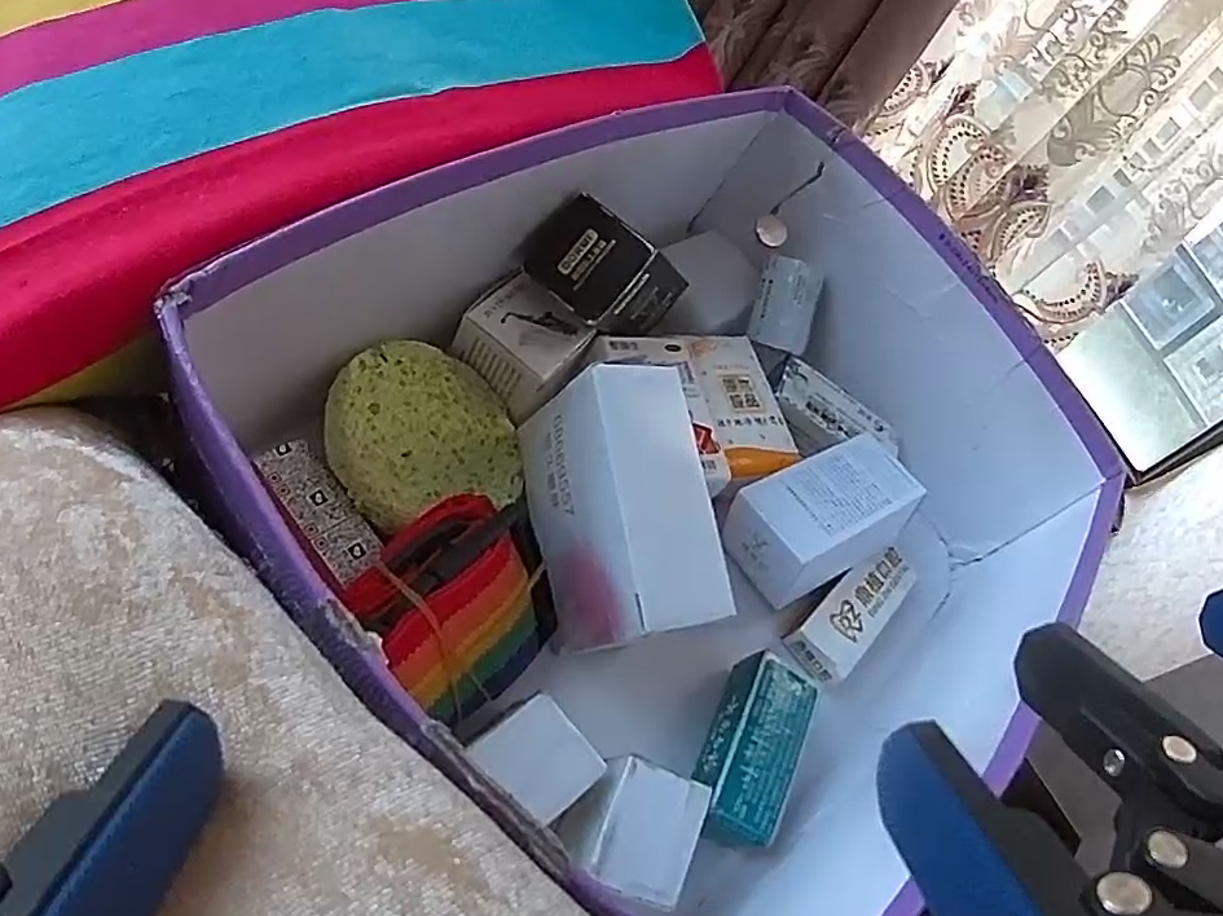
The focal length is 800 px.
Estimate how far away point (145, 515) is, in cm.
13.5
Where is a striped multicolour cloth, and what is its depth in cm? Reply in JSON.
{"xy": [25, 3], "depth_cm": 21.1}
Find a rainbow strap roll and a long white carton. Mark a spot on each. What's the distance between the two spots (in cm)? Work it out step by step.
Rainbow strap roll: pixel (457, 633), depth: about 23.1 cm
Long white carton: pixel (627, 510), depth: about 24.1 cm
Offset in the image plane: about 6.2 cm
Depth offset = 24.1 - 23.1 = 1.0 cm
Distance = sqrt(offset in the image plane^2 + depth offset^2) = sqrt(6.2^2 + 1.0^2) = 6.3 cm
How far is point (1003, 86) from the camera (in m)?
0.793
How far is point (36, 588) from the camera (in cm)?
10.3
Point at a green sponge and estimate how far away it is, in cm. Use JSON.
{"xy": [418, 431], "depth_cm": 27.1}
